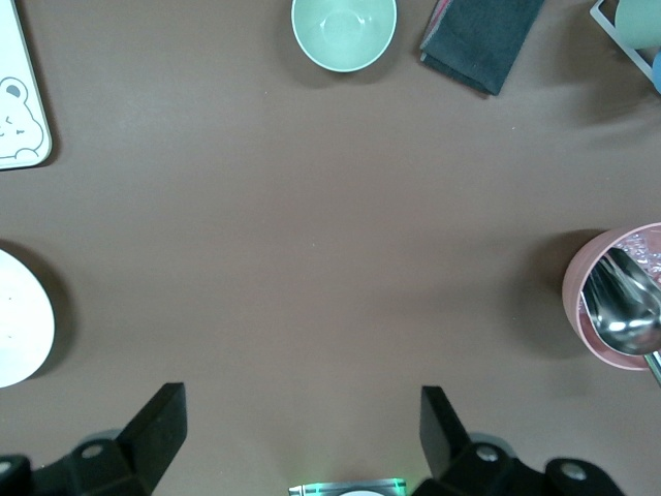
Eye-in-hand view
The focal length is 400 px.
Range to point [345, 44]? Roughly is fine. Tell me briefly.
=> Estimated at 503 mm.
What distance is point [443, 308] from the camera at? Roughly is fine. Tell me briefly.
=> I'd say 597 mm.
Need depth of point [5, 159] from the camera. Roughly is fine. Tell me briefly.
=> The depth is 531 mm.
